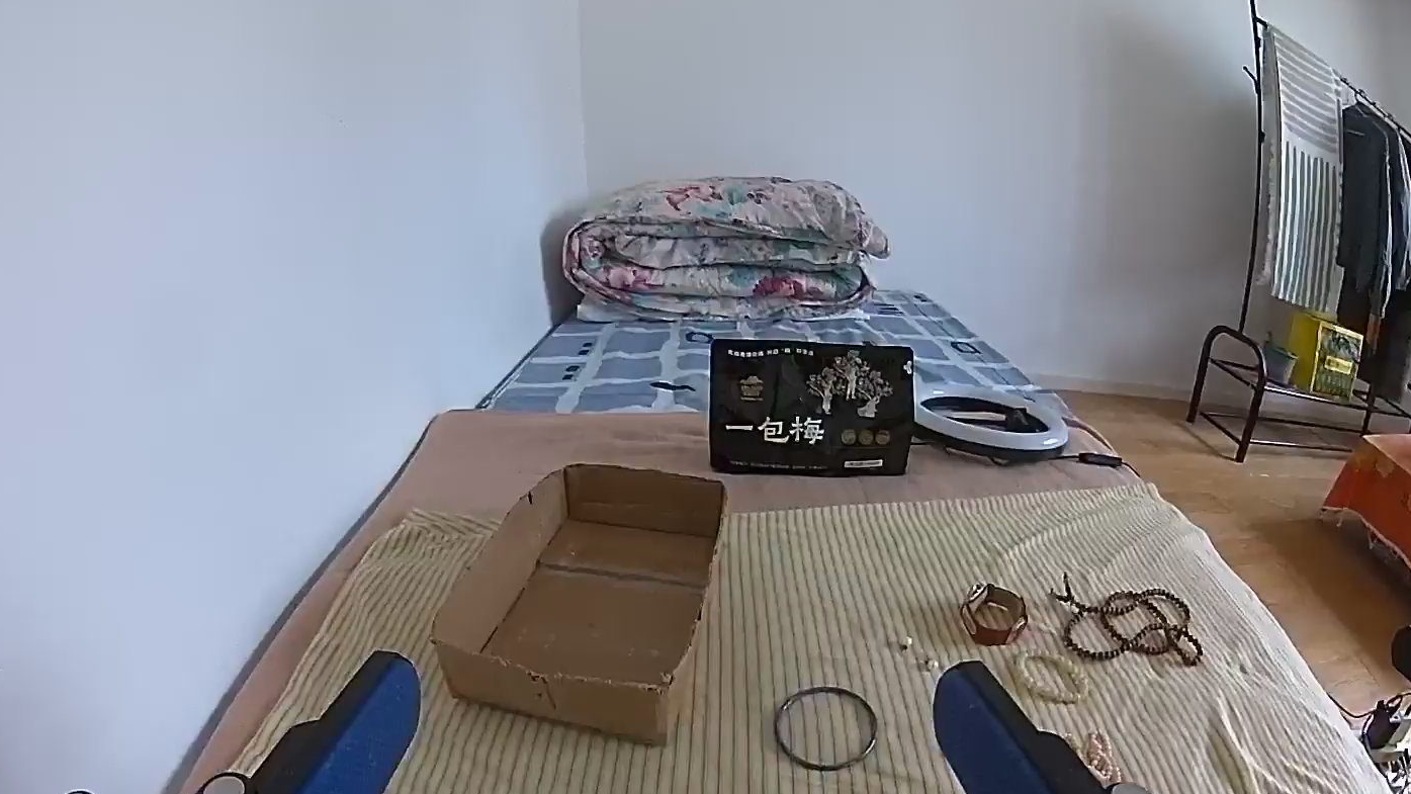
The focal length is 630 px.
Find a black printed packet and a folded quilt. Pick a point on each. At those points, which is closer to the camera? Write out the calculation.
Black printed packet: at (810, 409), depth ≈ 68.5 cm
Folded quilt: at (719, 247), depth ≈ 134.0 cm
Compare the depths: 68.5 < 134.0
Answer: black printed packet
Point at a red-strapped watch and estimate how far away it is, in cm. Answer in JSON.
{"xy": [994, 616], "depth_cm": 46.8}
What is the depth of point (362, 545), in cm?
58.5
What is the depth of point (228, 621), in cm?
42.4
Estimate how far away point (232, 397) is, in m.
0.431
